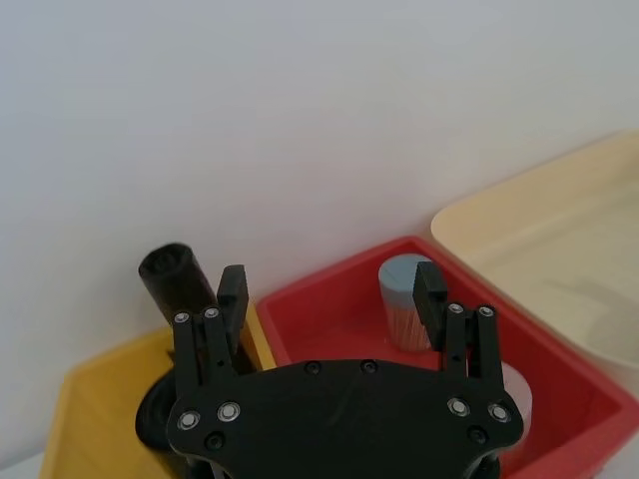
Query: What's the camera's distance to pixel <337, 393>? Report lengths in centimeters.
Result: About 10.8 cm
Query: distance from camera to pixel <306, 96>? Report lengths in centimeters.
Result: About 33.6 cm
Query: Depth reading at pixel <252, 292>? Report lengths in centimeters.
Result: About 39.1 cm
Query: distance camera pixel <309, 97>
Report lengths in centimeters.
Result: About 33.7 cm
Query: What distance separates pixel <561, 63> from the camera? Report lengths in centimeters.
Result: About 42.4 cm
Query: What distance is pixel <568, 387> from the camera at? Report lengths in centimeters.
Result: About 25.4 cm
Query: Does the gap between the lens and pixel <469, 57> exceed 20 cm? Answer yes or no.
Result: Yes
Query: How much distance lies between pixel <469, 57> and pixel <561, 63>, point to point? Report lengths in centimeters.
Result: About 12.7 cm
